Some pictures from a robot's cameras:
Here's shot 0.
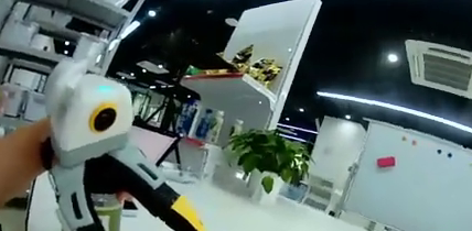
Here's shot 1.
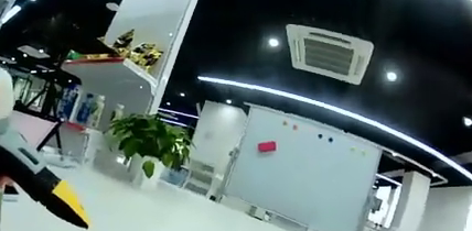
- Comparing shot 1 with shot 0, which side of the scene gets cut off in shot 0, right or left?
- Right
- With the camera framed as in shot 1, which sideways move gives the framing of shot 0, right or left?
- Left
